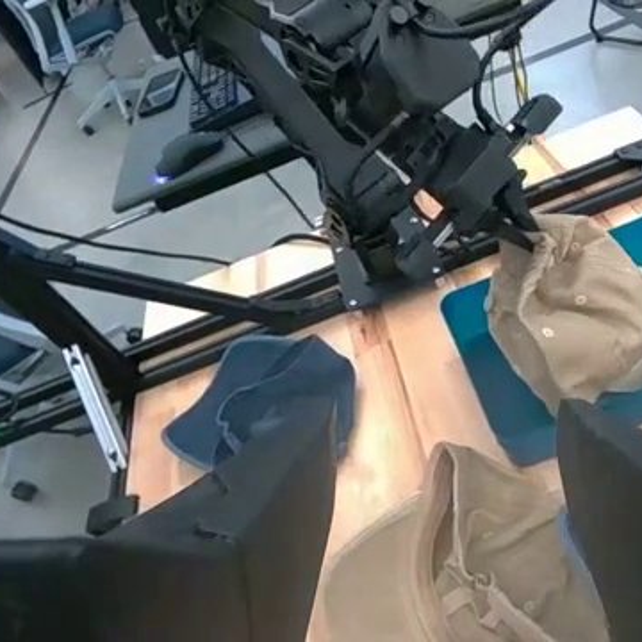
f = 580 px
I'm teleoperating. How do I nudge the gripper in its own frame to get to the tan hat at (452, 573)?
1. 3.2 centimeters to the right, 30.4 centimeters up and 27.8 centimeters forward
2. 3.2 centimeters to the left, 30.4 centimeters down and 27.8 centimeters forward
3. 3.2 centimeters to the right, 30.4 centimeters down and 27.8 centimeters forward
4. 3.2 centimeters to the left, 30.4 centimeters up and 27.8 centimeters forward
3.
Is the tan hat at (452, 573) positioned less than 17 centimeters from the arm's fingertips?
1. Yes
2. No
2.
